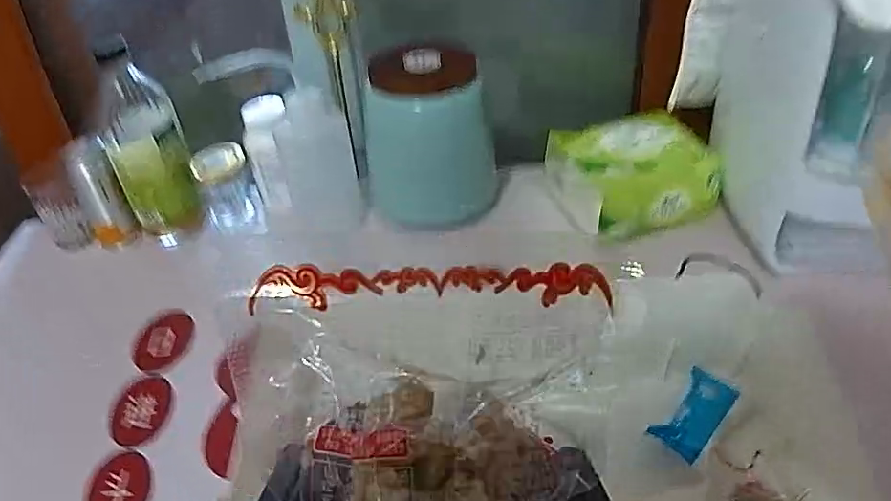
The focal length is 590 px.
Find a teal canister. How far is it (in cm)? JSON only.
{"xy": [426, 120], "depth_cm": 43.0}
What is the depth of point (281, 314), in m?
0.098
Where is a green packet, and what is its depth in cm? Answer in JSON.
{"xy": [628, 176], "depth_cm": 43.7}
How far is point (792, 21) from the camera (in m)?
0.305
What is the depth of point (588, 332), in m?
0.096
